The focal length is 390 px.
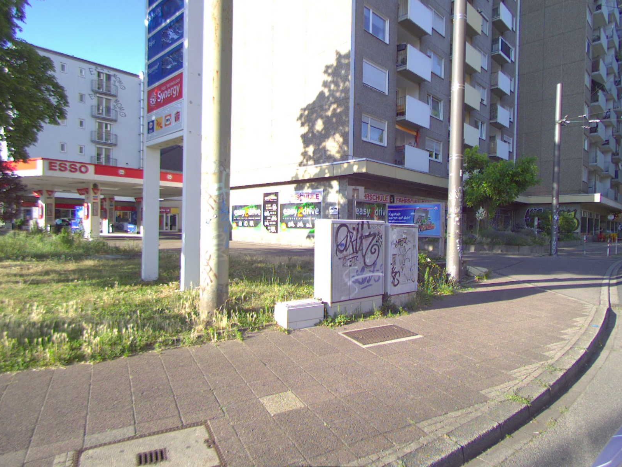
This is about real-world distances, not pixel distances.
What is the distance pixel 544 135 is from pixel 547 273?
95.7 feet

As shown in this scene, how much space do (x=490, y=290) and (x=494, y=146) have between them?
27.5 m

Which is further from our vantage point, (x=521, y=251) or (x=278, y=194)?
(x=278, y=194)

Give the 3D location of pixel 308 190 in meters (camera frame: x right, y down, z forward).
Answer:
(-0.12, -2.25, 21.25)

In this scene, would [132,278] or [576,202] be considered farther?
[576,202]

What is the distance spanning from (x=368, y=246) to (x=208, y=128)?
2.75 metres

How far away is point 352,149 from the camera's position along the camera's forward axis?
19.1 m

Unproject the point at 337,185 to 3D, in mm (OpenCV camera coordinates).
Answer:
(1375, -2382, 19665)

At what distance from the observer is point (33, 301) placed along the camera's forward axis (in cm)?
574

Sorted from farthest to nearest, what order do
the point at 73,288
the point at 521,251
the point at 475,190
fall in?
the point at 475,190, the point at 521,251, the point at 73,288

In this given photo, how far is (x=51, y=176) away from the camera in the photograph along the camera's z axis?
22608mm

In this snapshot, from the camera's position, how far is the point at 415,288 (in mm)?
6549

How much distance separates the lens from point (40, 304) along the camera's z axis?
557 cm

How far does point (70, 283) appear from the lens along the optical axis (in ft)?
23.0

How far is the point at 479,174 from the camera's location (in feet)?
67.9

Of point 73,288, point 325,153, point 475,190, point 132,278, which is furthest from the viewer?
point 475,190

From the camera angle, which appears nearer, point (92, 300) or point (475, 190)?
point (92, 300)

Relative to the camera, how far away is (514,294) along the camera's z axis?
7.76m

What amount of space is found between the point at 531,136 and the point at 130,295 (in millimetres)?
38855

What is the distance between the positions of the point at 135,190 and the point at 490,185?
26344 millimetres

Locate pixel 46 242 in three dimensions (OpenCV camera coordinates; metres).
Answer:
(-8.70, 0.28, 13.13)

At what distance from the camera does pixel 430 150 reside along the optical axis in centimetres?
2315

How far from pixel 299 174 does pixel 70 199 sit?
3427cm
